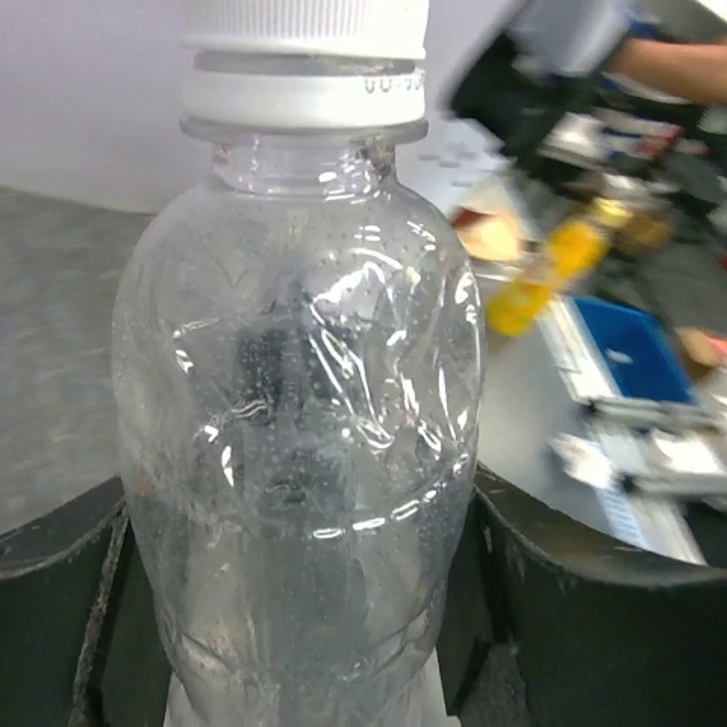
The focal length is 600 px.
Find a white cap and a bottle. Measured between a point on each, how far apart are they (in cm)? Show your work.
White cap: at (344, 94), depth ≈ 6.3 cm
Bottle: at (576, 246), depth ≈ 71.7 cm
Difference across the image ≈ 33.5 cm
Depth difference = 71.7 - 6.3 = 65.4 cm
Distance = √(difference across the image² + depth difference²) = √(33.5² + 65.4²) = 73.5 cm
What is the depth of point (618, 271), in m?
2.771
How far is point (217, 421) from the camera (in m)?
0.069
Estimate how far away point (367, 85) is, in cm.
6.4
